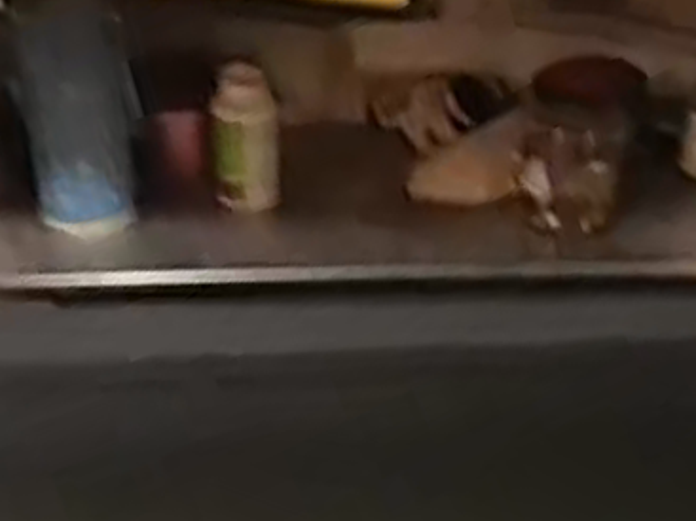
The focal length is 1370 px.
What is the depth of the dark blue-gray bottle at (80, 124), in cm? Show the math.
Opposite edges: (55, 0), (96, 237)
True span ~ 18.8 cm
Apparent span = sqrt((96 - 55)**2 + (237 - 0)**2) = 241 px
Distance = focal length * true span / apparent span = 1370 * 18.8 / 241 = 106.9 cm
